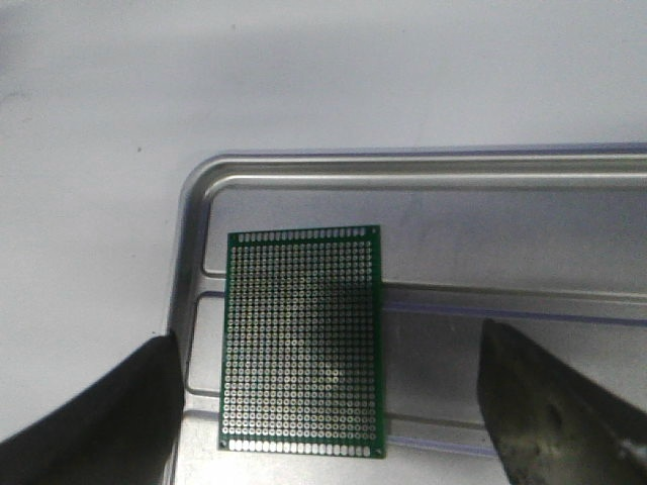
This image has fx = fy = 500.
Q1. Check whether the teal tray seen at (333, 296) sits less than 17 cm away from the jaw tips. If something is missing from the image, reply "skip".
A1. skip

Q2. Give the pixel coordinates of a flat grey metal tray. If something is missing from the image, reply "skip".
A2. (403, 168)

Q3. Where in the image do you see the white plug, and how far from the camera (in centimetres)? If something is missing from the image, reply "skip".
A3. skip

